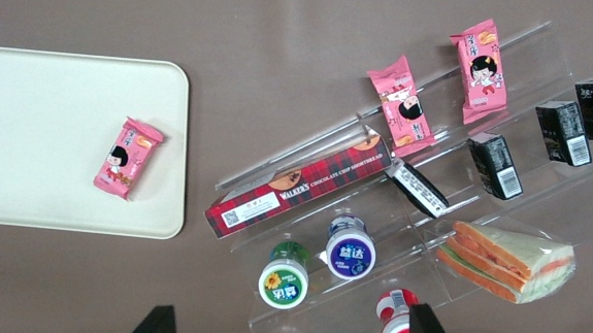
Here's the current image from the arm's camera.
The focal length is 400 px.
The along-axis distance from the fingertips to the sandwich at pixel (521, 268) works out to 19.2 cm.
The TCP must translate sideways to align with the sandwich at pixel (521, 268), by 18.7 cm to the right.
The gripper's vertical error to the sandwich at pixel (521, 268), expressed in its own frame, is 5.8 cm down.
